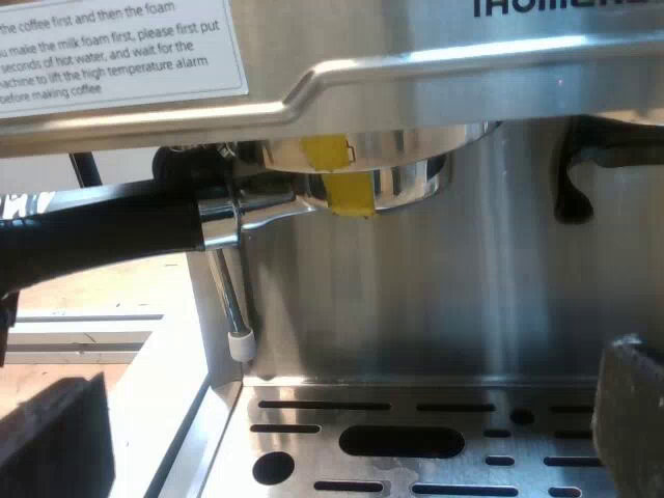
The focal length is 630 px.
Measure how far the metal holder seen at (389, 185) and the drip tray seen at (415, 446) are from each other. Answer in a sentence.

My estimate is 5.3 in.

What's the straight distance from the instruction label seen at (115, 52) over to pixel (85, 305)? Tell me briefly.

Looks like 17.0 in.

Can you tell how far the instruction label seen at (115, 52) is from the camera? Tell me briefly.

Roughly 5.7 in.

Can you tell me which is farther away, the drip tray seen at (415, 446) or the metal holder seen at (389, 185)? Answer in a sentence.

My answer is the drip tray.

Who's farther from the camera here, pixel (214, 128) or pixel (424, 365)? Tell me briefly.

Pixel (424, 365), I'd say.

